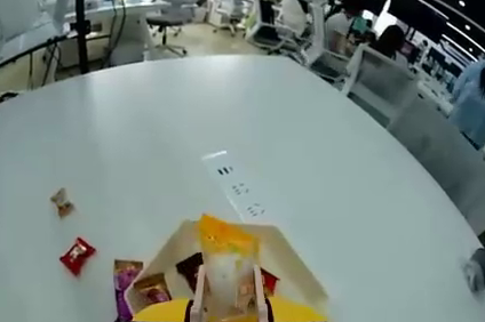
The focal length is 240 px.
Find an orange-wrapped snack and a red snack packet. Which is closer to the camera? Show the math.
Orange-wrapped snack: pixel (230, 248), depth ≈ 14.1 cm
Red snack packet: pixel (82, 250), depth ≈ 24.4 cm
Compare the depths: 14.1 < 24.4
Closer to the camera: orange-wrapped snack
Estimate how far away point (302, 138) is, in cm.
49.4
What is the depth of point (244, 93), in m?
0.576
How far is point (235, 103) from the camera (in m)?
0.535
